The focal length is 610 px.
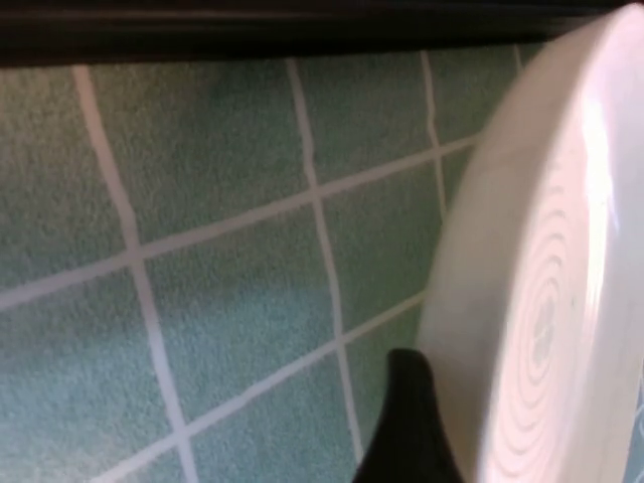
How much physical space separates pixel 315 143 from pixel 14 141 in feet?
0.23

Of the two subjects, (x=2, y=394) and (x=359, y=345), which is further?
(x=359, y=345)

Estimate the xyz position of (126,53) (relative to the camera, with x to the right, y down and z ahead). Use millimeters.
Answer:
(-37, -36, 115)

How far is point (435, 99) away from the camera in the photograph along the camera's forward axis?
188 millimetres

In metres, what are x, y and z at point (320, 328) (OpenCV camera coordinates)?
(-0.001, 0.021, 0.157)

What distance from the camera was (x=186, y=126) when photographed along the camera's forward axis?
12.7cm

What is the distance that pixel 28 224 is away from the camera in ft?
0.35

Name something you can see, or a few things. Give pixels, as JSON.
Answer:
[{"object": "plate", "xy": [547, 303]}]

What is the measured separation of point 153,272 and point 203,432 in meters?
0.04

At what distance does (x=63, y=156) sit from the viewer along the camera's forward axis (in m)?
0.11

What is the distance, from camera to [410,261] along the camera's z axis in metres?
0.18

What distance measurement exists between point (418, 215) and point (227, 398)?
0.08m

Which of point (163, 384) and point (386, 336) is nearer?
point (163, 384)

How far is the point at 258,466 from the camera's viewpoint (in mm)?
144

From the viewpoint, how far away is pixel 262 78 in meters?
0.14

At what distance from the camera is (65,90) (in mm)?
110

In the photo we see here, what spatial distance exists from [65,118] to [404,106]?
0.323 feet
